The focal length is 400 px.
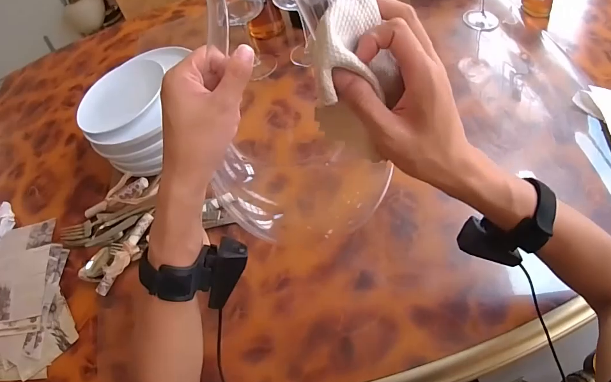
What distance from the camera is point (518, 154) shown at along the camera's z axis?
518 mm

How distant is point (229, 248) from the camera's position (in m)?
0.348

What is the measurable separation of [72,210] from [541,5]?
102.1 centimetres

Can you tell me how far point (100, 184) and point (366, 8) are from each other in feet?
1.890

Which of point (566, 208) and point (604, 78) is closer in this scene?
point (566, 208)

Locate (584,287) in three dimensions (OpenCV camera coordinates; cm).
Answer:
(26.8, 9.9, 30.2)

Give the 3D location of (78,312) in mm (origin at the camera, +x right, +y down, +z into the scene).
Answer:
(-329, 186, 491)

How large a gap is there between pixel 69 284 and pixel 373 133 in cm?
51.6

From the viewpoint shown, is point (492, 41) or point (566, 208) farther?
point (492, 41)

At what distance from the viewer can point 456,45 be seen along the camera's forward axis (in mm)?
679

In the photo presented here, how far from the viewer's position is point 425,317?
1.401 ft

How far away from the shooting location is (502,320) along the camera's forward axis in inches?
15.90

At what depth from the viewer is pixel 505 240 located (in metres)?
0.325

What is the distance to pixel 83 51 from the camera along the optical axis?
37.59 inches

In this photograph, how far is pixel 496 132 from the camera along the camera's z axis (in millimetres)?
546

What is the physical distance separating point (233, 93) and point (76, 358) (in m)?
0.444

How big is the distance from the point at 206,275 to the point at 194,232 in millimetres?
46

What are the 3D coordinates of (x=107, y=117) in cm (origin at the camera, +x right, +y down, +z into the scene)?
(-31.5, -11.2, 56.4)

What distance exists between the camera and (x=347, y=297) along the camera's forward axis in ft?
1.514

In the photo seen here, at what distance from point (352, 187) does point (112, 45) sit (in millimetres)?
798
